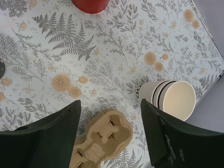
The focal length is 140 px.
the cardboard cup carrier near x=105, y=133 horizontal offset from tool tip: Left 16 millimeters.
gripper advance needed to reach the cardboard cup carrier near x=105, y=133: 56 millimeters.
